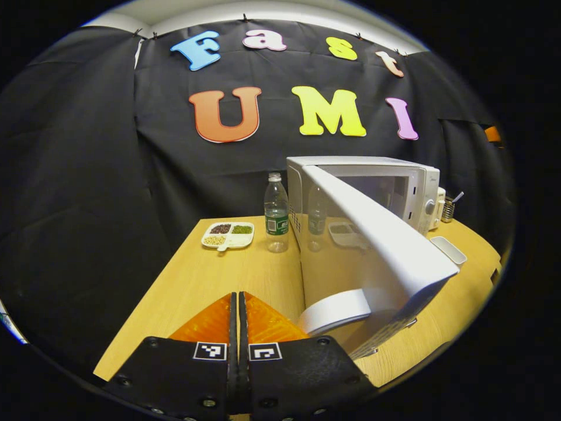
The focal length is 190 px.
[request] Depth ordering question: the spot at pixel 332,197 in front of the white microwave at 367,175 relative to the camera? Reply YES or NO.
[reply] YES
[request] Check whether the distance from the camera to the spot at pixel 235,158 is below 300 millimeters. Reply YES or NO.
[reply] NO
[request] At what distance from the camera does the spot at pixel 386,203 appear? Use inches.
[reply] 19.4 inches
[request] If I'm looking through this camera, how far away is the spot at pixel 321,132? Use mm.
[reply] 749 millimeters
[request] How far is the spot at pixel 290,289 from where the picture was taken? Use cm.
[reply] 33.0 centimeters
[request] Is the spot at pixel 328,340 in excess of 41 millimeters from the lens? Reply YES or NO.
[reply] YES
